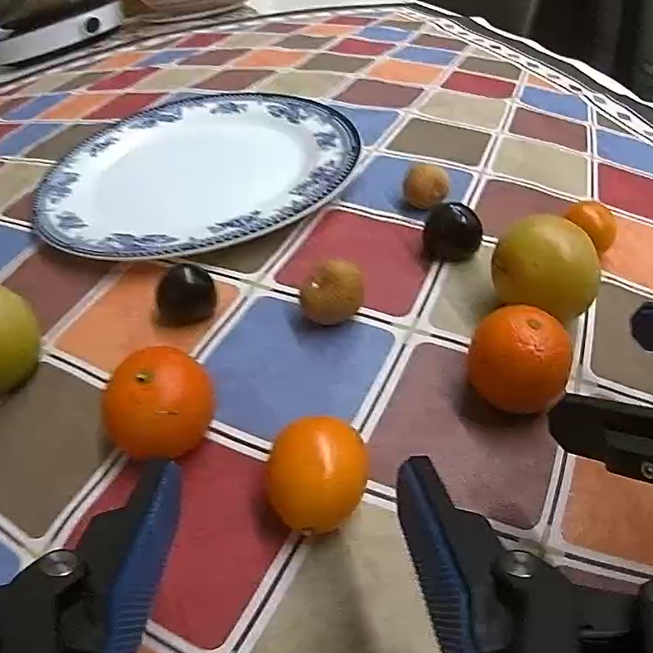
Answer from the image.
What does the smooth orange located at (319, 457) measure across? (Unit: inches) Answer in a sentence. Width-wise, the smooth orange located at (319, 457) comes in at 1.2 inches.
How far is the smooth orange located at (319, 457) from the blue-and-white plate located at (204, 172)? (Unit: inches) Answer in a sentence. The distance separating the smooth orange located at (319, 457) and the blue-and-white plate located at (204, 172) is roughly 9.1 inches.
